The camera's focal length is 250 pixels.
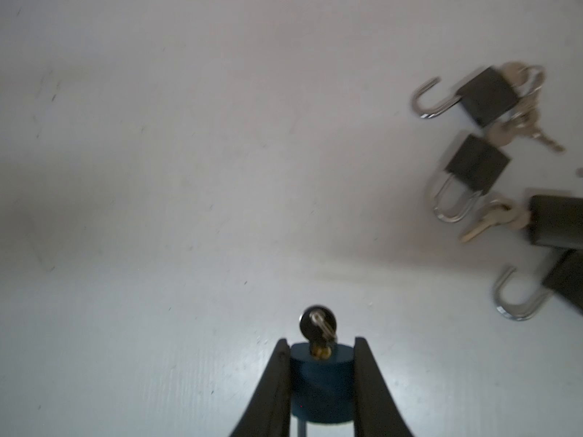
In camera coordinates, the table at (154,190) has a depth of 25.0 cm.
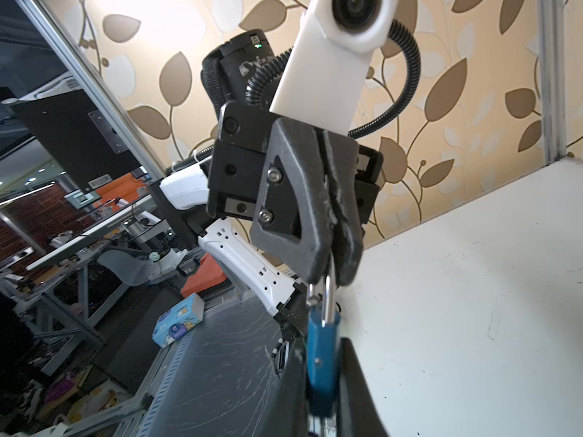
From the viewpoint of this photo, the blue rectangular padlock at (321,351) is 7.7 cm away.
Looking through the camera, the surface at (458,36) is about 53.4 cm away.
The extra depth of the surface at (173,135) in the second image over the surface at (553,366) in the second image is 38.1 cm.
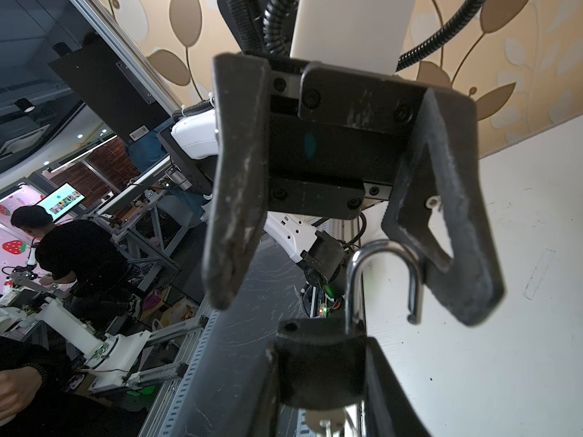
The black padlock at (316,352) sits 8.0 cm from the camera.
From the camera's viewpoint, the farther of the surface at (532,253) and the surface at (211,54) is the surface at (211,54).
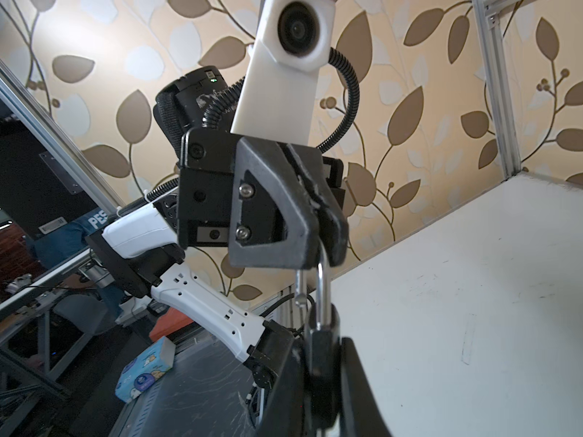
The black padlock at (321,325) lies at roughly 8.3 cm from the camera.
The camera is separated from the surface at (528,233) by 47.3 cm.
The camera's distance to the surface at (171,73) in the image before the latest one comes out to 64.9 cm.
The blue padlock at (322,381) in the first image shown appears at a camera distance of 7.8 cm.
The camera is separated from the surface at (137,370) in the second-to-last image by 85.6 cm.
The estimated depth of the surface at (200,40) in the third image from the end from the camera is 58.5 cm.
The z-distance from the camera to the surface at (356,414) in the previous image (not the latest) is 16.3 cm.
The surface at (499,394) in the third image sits 28.0 cm from the camera.
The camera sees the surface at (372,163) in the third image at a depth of 12.2 cm.
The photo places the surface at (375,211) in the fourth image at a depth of 72.3 cm.
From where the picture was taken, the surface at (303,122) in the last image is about 15.4 cm away.
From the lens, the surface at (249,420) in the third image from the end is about 48.8 cm away.
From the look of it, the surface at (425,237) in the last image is 63.8 cm from the camera.
